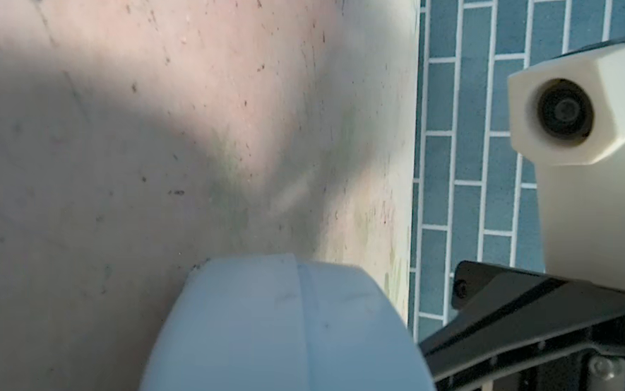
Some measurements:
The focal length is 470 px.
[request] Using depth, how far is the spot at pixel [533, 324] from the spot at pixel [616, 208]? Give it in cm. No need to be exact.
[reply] 4 centimeters
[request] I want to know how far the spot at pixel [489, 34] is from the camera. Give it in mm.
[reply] 632 millimeters
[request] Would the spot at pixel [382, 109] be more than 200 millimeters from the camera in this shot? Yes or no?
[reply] Yes
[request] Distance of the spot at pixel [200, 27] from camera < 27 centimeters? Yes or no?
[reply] Yes
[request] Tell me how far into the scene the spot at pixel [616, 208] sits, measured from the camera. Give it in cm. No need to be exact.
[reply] 15 centimeters
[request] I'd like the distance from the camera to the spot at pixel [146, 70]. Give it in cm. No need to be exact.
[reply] 10 centimeters
